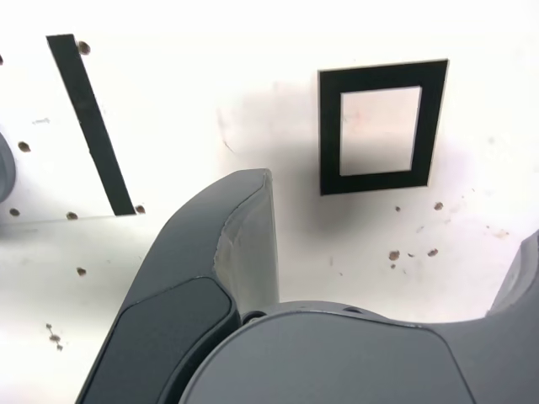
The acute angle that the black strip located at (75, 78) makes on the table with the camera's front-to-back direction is 3°.
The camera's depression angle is 61°.
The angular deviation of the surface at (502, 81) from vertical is 90°.
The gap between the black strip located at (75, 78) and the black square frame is 17cm.
